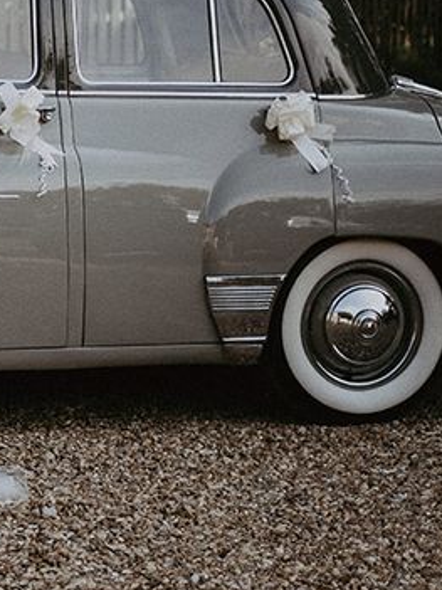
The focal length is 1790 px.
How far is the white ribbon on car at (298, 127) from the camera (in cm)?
612.9
